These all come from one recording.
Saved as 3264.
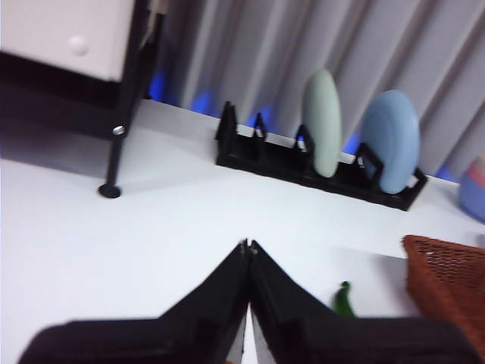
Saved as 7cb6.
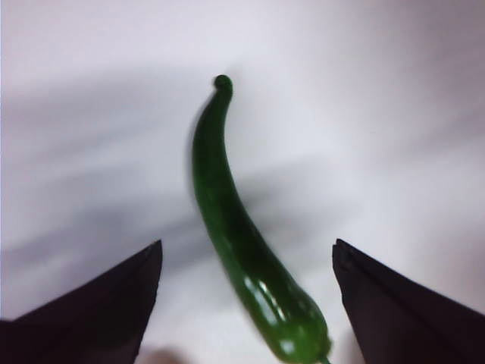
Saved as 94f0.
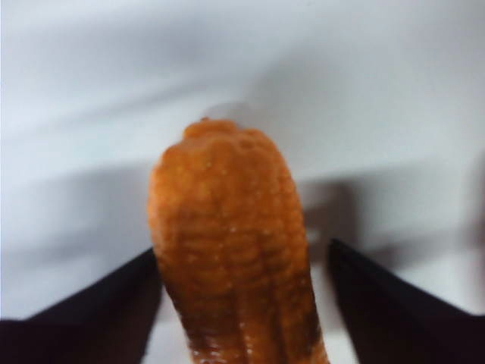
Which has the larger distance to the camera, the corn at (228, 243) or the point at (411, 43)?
point at (411, 43)
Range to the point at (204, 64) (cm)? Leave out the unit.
15
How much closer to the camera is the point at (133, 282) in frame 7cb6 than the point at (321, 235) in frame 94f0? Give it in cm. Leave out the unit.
4
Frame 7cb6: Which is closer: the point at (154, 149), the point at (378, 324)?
point at (378, 324)
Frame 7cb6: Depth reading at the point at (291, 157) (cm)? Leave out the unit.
22
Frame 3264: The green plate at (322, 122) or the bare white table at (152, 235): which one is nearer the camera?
bare white table
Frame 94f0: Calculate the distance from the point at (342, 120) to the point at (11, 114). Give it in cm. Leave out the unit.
14
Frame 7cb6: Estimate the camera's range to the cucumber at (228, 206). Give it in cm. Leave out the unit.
18
